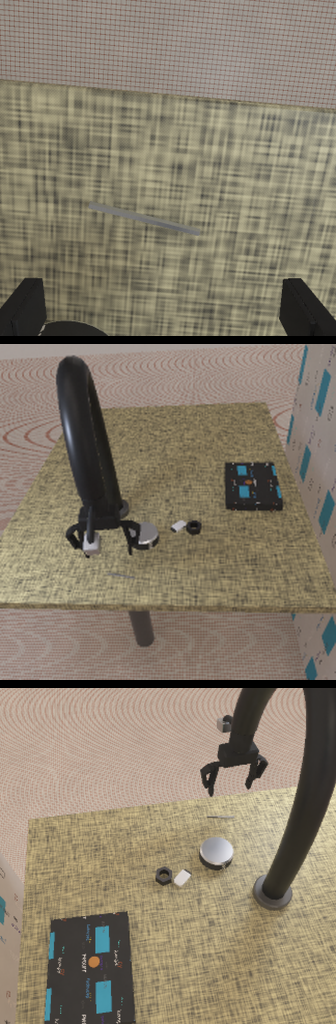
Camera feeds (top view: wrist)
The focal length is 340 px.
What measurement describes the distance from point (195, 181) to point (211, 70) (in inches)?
32.93

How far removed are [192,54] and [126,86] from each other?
0.216 meters

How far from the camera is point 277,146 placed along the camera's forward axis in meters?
0.218

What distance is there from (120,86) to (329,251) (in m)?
0.860

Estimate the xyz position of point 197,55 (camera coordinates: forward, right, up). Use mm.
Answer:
(987, 86, 326)

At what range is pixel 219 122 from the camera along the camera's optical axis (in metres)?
0.214

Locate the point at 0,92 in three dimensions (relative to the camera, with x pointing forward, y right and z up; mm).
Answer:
(206, -104, 47)

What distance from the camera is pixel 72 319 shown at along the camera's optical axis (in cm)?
24.8

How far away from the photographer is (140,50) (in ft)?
3.212

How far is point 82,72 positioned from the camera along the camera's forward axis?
991 mm

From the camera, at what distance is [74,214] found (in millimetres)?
227

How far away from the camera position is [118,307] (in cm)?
24.6

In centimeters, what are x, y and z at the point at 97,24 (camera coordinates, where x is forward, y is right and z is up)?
(95.9, -20.0, 40.9)

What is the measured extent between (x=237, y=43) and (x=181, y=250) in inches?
34.41

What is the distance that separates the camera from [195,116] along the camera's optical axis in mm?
213

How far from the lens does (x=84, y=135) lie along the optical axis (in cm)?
21.4
